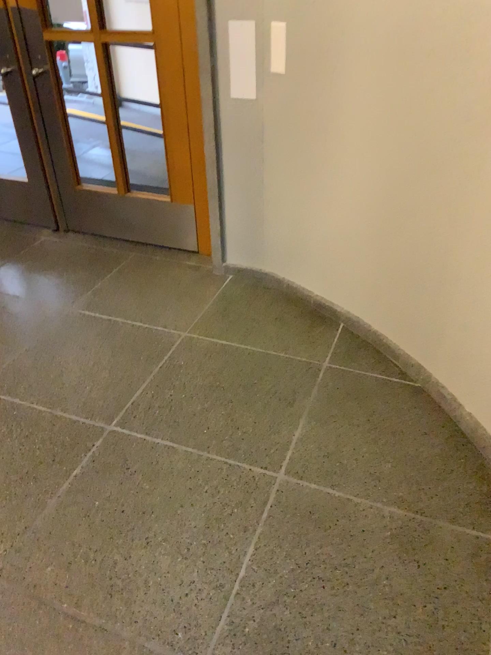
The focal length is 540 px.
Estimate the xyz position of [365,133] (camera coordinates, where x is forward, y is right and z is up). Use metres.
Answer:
(2.21, 0.49, 0.76)

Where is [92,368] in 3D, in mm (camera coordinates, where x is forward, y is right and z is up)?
(2533, -712, -224)

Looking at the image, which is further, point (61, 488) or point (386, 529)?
point (61, 488)

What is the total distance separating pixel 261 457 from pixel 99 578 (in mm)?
696

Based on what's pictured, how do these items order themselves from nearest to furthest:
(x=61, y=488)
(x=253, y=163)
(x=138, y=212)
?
(x=61, y=488) → (x=253, y=163) → (x=138, y=212)

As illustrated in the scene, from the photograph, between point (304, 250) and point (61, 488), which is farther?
point (304, 250)

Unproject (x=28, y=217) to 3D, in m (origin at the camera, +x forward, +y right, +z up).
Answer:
(3.79, -1.51, 0.72)

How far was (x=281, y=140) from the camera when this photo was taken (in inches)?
103

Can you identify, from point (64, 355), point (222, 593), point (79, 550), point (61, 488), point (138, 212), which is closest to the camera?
point (222, 593)

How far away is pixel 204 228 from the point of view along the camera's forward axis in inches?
129

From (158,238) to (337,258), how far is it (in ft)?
4.27

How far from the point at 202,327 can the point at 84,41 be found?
1.70m

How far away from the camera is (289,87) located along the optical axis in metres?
2.44

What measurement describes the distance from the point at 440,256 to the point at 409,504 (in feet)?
3.00

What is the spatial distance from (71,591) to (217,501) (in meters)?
0.54

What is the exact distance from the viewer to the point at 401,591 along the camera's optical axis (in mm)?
1625

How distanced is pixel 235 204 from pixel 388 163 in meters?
1.01

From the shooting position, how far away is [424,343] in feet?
7.46

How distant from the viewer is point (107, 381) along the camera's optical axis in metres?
2.45

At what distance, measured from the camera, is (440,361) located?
7.26 feet

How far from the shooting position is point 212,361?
2.56 m

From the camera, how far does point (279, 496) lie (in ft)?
6.30

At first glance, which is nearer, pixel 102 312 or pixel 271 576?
pixel 271 576
